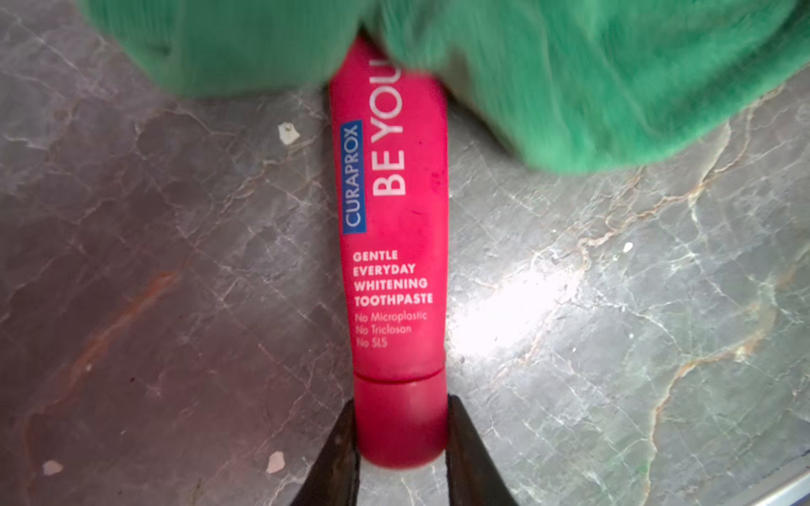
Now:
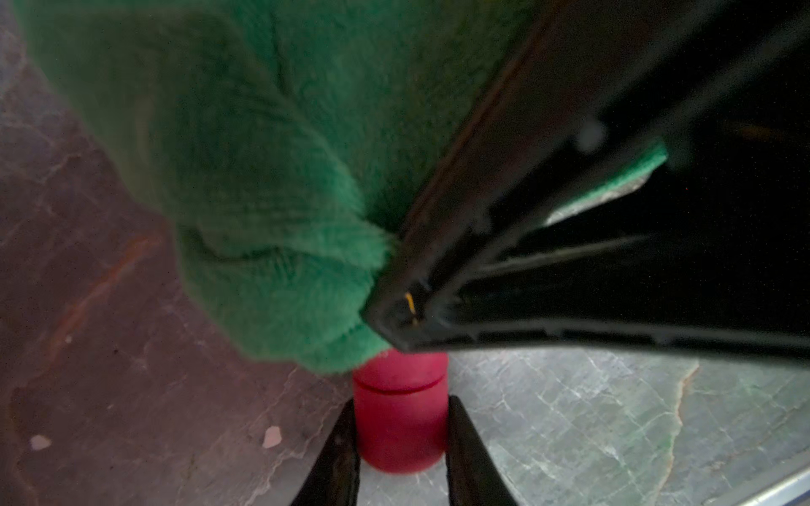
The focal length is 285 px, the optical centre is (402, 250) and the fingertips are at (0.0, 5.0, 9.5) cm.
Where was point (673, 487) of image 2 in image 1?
out of view
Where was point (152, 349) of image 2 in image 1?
[166, 377]
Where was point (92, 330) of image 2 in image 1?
[111, 359]
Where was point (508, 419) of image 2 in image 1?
[497, 445]
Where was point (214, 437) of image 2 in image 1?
[221, 462]
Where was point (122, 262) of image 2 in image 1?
[145, 296]
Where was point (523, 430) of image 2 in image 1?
[511, 455]
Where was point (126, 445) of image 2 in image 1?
[136, 470]
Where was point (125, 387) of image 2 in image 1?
[138, 414]
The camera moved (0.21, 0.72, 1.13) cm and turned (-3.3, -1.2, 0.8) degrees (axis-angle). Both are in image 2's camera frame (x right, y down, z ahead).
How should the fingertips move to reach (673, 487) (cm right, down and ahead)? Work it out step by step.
Same point in image 1: out of view, so can't triangulate
Depth by eye ≈ 11.5 cm
Right of the camera ≈ 11.0 cm
Down from the camera ≈ 9.0 cm
From the fingertips = (right, down, depth) - fingertips = (11.0, 9.0, 11.5) - (0.0, 5.0, 9.5) = (11.0, 4.0, 2.0) cm
Between the fingers? no
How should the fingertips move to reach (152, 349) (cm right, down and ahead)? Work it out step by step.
Same point in image 1: (166, 377)
Lens distortion: small
Corrected for the turn = (166, 377) rotated by (3.3, 1.2, -0.8) degrees = (183, 359)
Shift in x = 183 - 152 = 31 px
Pixels from centre = 183 - 402 = -219 px
Depth = (focal length × move right - pixels from centre × move ahead) / shift = (285 × 0.21 - (-219) × 1.13) / 31 = (59.85 - (-247.47)) / 31 = 307.32 / 31 = 9.9 cm
Right of the camera ≈ -8.7 cm
Down from the camera ≈ 3.2 cm
From the fingertips = (right, down, depth) - fingertips = (-8.7, 3.2, 9.9) - (0.0, 5.0, 9.5) = (-8.7, -1.8, 0.4) cm
Between the fingers? no
